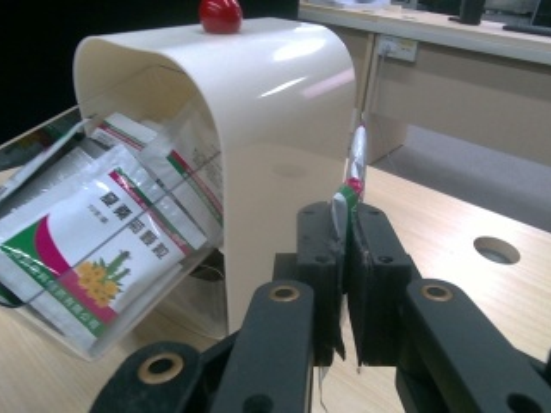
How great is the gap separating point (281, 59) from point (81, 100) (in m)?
0.134

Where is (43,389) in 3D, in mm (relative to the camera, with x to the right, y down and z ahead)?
(-153, 121, 258)

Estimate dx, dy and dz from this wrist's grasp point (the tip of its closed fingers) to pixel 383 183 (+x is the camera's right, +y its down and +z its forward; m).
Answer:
(0.134, -0.039, 0.402)

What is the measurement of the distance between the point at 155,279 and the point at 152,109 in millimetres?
146

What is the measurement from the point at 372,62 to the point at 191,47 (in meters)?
1.549

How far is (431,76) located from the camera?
4.751ft

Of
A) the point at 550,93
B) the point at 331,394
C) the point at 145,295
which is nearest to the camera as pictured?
the point at 145,295

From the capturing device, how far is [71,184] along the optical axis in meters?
0.189

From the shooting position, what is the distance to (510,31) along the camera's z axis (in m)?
1.333

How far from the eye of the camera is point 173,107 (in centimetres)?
29.4

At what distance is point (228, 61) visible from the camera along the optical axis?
19.7 centimetres

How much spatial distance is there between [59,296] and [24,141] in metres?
0.116

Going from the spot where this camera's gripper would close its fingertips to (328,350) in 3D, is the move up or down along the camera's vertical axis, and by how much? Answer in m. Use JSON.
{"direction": "down", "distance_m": 0.025}

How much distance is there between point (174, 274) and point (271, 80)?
12.0 centimetres

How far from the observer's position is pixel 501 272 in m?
0.364

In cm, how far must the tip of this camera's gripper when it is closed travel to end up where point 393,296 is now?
3.9

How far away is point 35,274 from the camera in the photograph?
0.175 meters

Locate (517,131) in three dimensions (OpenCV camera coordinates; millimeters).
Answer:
(903, -280, 1328)

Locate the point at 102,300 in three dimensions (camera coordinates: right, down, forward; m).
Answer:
(-0.081, 0.044, 0.181)

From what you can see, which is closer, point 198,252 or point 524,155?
point 198,252

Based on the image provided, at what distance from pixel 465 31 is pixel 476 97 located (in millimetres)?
240

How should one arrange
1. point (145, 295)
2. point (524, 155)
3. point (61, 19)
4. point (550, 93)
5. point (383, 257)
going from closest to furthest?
point (383, 257), point (145, 295), point (61, 19), point (550, 93), point (524, 155)

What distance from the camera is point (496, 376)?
49mm

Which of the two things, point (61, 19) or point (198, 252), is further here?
point (61, 19)

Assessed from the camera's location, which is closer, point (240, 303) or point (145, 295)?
point (145, 295)

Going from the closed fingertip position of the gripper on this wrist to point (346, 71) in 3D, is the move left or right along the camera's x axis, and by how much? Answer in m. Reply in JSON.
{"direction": "right", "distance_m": 0.036}

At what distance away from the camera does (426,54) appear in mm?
1427
